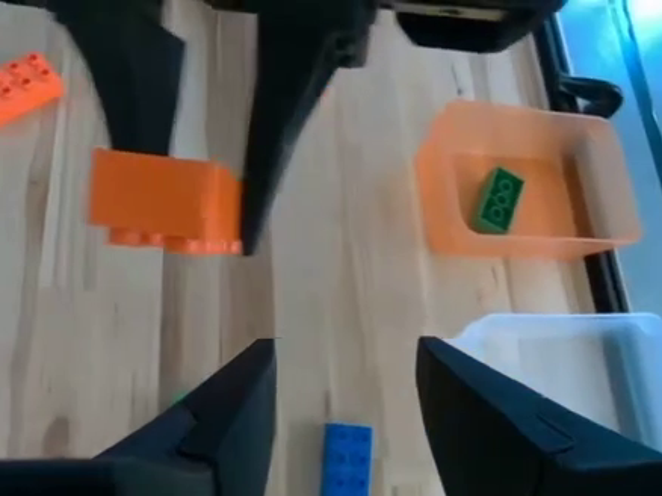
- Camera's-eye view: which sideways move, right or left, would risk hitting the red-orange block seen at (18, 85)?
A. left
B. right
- A
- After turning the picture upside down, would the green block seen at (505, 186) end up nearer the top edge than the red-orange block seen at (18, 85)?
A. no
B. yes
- B
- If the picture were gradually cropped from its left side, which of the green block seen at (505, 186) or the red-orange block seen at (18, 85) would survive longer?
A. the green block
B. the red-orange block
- A
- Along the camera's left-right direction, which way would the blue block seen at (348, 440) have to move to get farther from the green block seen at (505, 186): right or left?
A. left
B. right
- A
